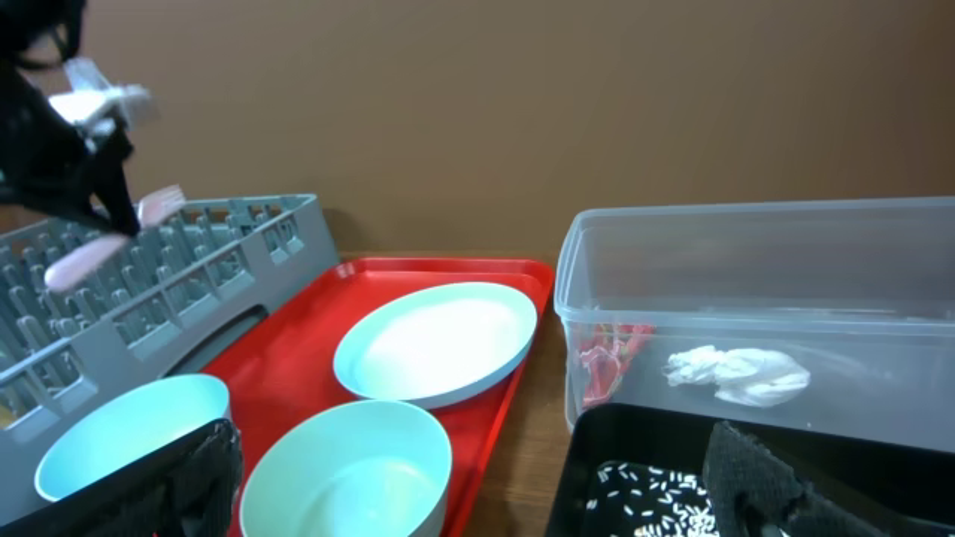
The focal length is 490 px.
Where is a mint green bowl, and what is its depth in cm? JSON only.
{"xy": [349, 478], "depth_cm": 31.8}
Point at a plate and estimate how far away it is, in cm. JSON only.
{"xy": [439, 343], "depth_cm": 46.1}
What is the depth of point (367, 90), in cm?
59.1
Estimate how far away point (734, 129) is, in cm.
49.6
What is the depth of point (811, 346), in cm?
28.3
